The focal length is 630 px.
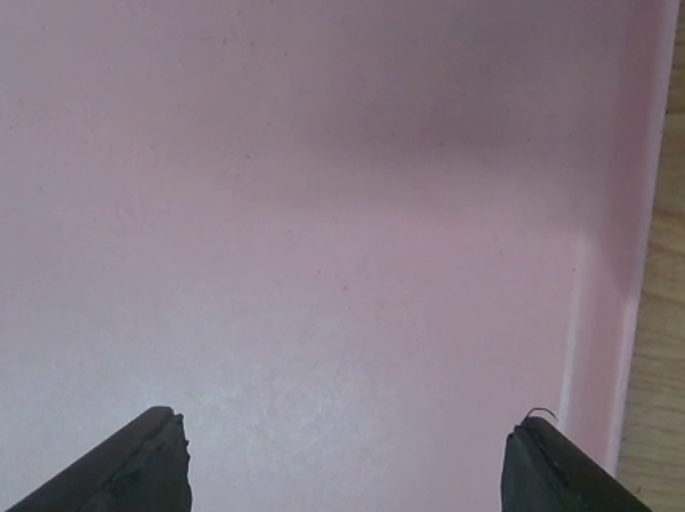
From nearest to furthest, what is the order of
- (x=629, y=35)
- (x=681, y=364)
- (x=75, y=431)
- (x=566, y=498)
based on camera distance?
1. (x=566, y=498)
2. (x=629, y=35)
3. (x=681, y=364)
4. (x=75, y=431)

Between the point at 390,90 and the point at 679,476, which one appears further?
the point at 679,476

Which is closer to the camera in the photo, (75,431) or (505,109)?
(505,109)

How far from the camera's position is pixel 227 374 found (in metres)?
0.148

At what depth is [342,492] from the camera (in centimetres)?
15.4

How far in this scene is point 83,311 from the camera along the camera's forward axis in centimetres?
14.7

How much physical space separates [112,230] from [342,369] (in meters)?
0.060

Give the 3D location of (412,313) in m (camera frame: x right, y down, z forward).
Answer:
(0.015, 0.012, 0.138)

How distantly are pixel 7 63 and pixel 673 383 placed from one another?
6.27 inches

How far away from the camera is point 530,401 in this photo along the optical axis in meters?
0.141

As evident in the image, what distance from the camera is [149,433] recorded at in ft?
0.264

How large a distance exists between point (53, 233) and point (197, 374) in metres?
0.046

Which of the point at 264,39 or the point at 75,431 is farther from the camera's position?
the point at 75,431

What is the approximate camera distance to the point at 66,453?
0.525ft

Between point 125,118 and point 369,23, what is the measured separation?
0.055 metres

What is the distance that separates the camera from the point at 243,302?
0.141m

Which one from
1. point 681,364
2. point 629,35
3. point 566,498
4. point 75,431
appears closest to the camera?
point 566,498

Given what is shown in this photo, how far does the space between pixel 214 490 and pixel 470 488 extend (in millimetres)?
63

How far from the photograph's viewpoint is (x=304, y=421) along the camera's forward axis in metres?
0.149

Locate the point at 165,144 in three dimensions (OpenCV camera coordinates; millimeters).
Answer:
(-37, -24, 132)

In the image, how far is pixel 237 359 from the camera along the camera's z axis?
5.75 inches

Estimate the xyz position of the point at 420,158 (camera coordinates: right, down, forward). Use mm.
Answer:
(16, -20, 127)

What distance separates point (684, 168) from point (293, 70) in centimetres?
8.0
